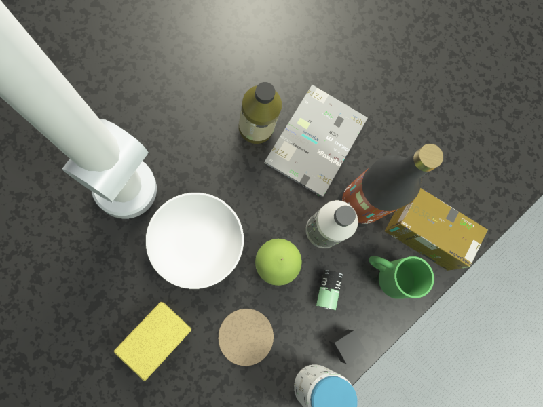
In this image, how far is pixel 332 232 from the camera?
0.740 meters

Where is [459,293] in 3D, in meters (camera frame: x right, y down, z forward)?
(0.592, 0.283, 1.525)

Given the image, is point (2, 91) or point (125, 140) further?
point (125, 140)

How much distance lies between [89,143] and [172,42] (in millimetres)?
399

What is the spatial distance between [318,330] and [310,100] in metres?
0.410

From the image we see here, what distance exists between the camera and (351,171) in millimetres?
884

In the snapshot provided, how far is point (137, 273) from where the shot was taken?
800 mm

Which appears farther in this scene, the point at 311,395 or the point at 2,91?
the point at 311,395

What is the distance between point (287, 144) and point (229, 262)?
23.6 cm

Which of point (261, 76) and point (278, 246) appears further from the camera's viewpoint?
point (261, 76)

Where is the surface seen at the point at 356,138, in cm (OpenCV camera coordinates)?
(15.5, -12.0, 89.0)

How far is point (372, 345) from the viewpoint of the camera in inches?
32.40

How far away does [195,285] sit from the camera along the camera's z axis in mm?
771

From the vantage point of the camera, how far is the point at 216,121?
0.872 metres

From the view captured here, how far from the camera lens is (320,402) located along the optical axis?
66.3 centimetres

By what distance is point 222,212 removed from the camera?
2.678 ft

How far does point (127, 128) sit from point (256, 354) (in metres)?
0.445

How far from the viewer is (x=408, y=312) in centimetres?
84.3

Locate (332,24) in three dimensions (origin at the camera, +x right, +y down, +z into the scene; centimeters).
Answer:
(11.8, -34.9, 94.3)

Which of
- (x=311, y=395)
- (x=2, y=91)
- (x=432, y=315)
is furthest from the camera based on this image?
(x=432, y=315)

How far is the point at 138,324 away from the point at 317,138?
439mm

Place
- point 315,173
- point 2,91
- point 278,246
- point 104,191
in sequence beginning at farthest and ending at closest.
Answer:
point 315,173
point 278,246
point 104,191
point 2,91

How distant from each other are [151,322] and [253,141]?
35.1 centimetres
